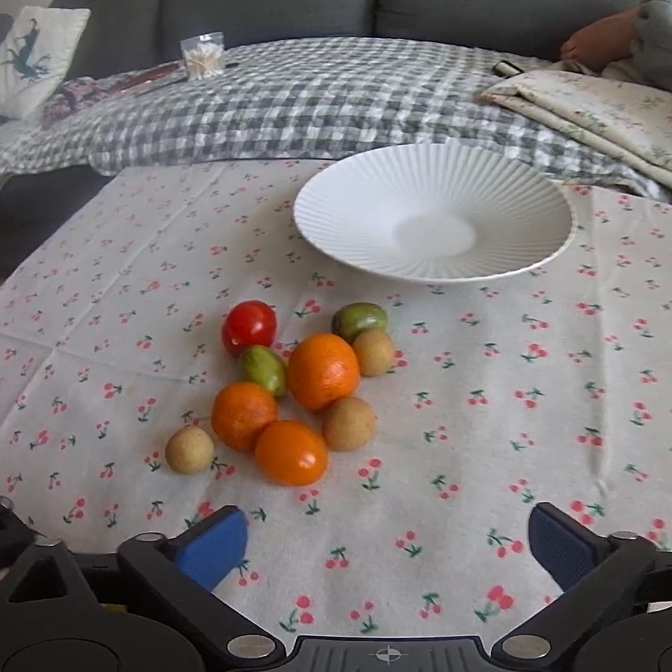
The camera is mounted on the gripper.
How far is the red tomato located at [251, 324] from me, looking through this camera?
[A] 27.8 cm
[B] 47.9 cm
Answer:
[A] 27.8 cm
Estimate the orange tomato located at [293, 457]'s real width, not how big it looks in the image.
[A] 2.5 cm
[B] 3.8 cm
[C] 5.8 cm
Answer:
[B] 3.8 cm
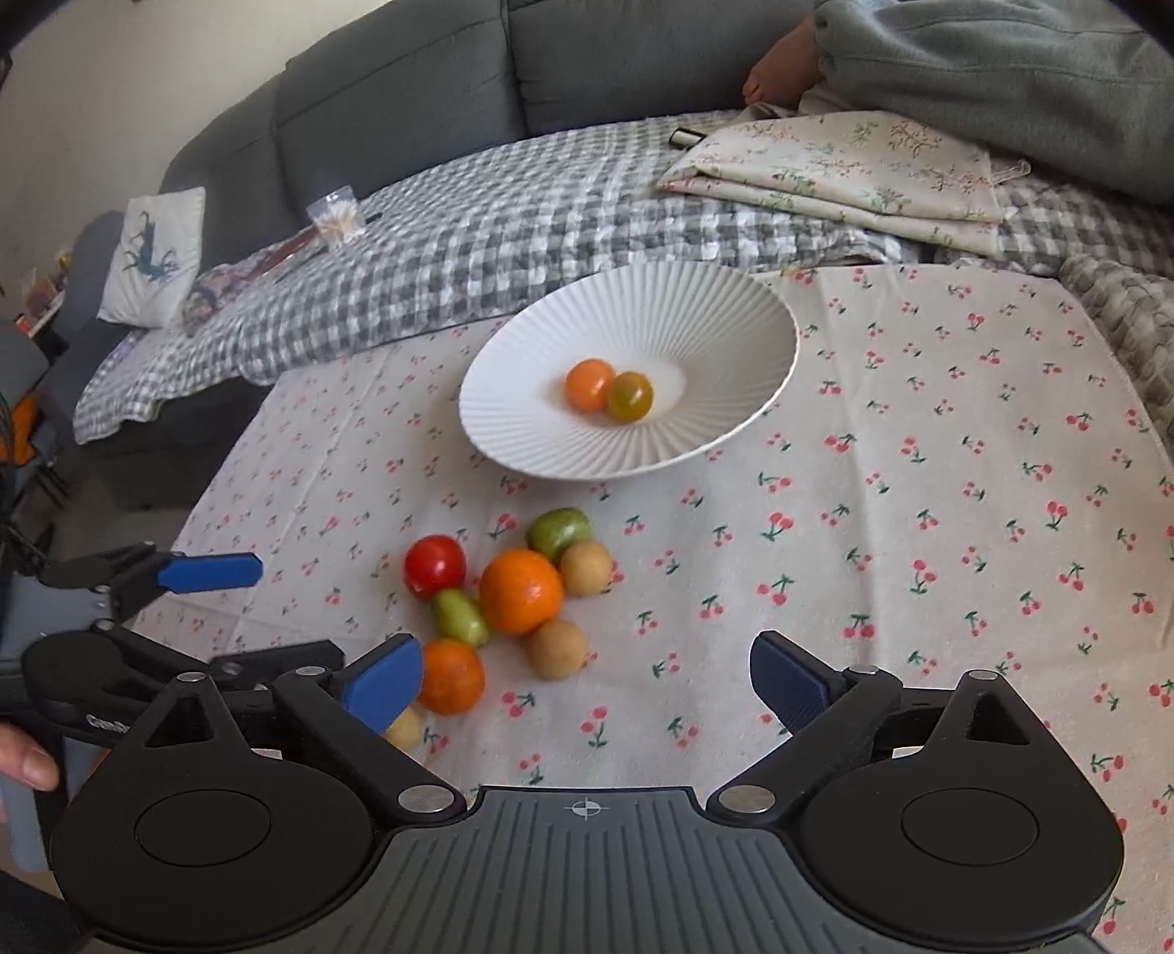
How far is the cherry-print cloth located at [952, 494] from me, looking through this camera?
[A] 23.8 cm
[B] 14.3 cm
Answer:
[A] 23.8 cm
